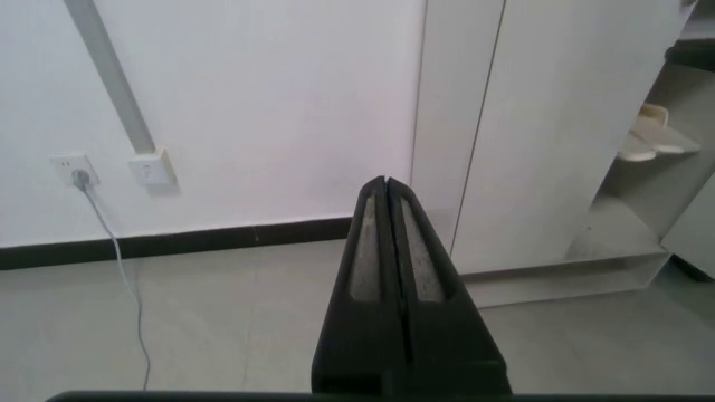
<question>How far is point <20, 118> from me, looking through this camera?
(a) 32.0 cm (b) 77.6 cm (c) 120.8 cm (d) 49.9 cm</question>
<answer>b</answer>
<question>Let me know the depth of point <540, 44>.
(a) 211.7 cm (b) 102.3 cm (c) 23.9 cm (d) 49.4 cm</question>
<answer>d</answer>
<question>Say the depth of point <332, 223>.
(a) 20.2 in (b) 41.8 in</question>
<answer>b</answer>
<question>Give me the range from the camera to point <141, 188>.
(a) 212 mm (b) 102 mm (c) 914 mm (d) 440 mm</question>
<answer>c</answer>
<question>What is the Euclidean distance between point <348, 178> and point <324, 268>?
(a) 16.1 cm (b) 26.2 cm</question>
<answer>b</answer>
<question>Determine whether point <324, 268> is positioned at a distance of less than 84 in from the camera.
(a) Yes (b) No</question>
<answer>a</answer>
